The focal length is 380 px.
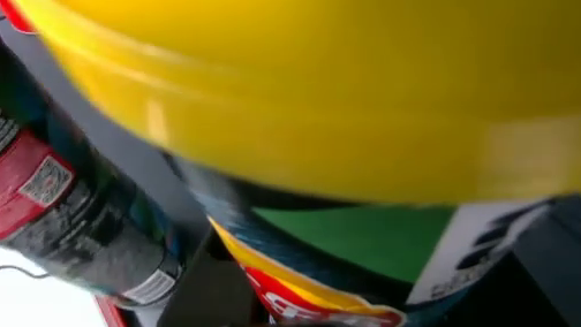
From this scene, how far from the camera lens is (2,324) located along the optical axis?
11.42 inches

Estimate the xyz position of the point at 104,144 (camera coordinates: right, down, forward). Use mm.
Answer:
(-163, -17, 337)

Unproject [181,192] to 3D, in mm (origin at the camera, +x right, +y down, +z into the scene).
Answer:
(-88, 24, 308)

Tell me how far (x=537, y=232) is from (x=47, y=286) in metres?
0.37

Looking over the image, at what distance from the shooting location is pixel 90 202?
17.6 cm

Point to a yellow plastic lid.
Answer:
(345, 69)

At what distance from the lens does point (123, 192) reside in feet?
0.66

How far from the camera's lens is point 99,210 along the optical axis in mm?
182

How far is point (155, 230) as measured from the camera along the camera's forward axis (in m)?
0.23

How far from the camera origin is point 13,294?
0.30m

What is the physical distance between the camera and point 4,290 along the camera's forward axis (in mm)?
302

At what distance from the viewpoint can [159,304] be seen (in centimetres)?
25.6
